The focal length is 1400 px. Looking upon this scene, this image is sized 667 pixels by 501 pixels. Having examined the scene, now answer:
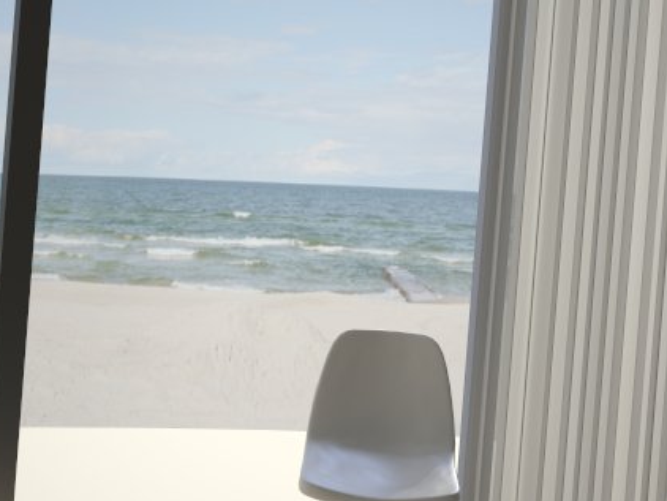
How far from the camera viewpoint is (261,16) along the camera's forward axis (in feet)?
45.7

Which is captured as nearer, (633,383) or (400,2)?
(633,383)

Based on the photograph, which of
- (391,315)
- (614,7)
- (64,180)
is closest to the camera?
(614,7)

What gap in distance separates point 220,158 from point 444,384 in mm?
10700

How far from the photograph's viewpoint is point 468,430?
12.9 ft

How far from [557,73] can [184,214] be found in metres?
10.4

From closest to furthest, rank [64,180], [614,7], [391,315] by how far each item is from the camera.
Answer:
[614,7] → [64,180] → [391,315]

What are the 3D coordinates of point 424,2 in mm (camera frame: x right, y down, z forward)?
(936, -2545, 14205)

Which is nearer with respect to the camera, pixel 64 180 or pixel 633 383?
pixel 633 383

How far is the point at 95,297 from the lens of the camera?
1395 centimetres

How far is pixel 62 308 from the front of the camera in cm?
1389

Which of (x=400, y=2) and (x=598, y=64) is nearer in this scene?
(x=598, y=64)

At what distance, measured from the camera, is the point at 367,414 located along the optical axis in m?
3.55

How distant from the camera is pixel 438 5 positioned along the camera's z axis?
14223 millimetres

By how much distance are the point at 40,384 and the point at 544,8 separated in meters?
10.8

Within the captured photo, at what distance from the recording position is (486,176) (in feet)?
12.5

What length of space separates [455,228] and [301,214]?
5.33 feet

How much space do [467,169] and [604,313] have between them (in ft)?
34.4

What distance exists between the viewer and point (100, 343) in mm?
14035

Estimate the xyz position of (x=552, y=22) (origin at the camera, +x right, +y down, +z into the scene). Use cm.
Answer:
(61, -63, 384)

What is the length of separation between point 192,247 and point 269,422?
197 cm

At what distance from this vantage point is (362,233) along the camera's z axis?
47.3 feet

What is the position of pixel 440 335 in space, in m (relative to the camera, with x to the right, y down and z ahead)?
(1.11, 0.87, 14.67)
